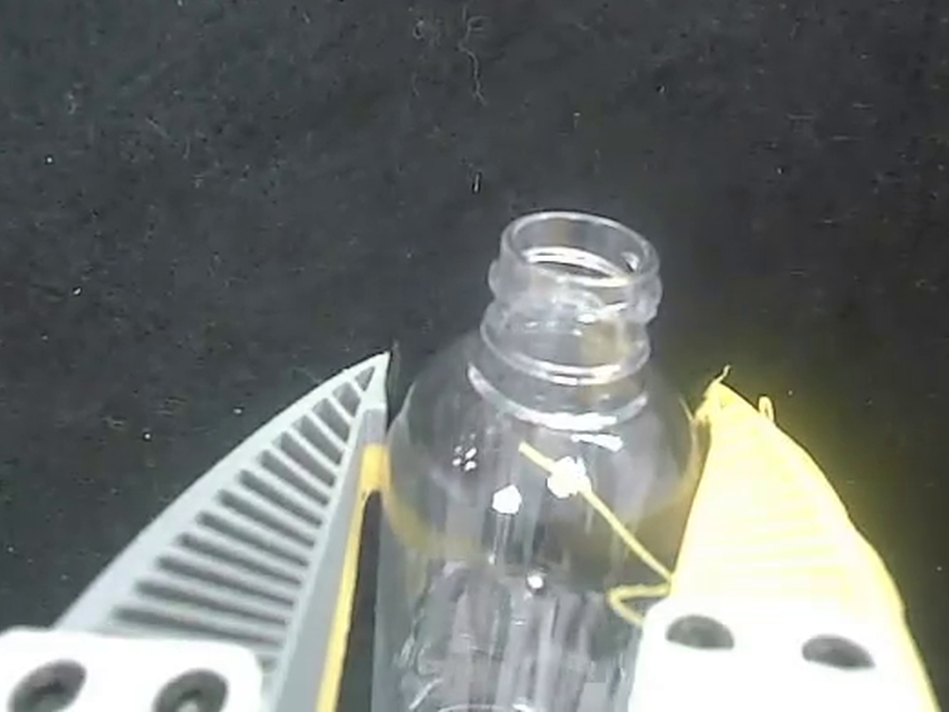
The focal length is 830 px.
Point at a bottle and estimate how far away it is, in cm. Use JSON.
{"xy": [544, 455], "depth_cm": 10.8}
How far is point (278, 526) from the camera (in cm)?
9.6
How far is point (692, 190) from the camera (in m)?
0.167
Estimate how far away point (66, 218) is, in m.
0.167
